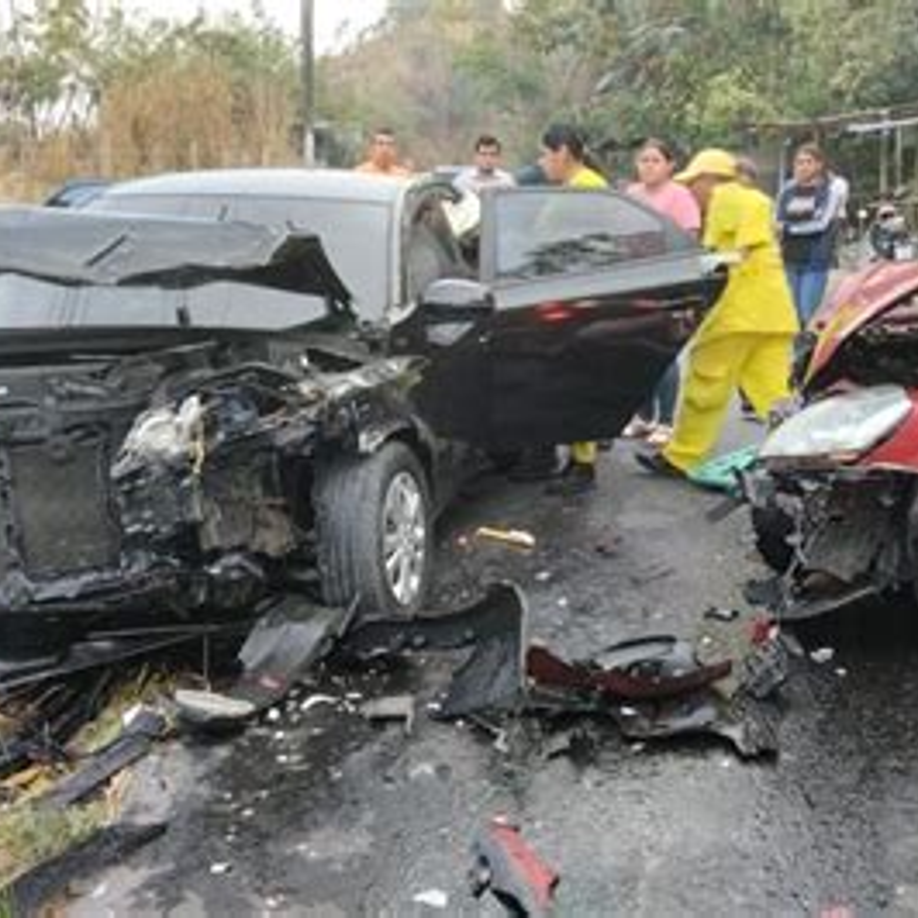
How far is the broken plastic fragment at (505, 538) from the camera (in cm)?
645.3
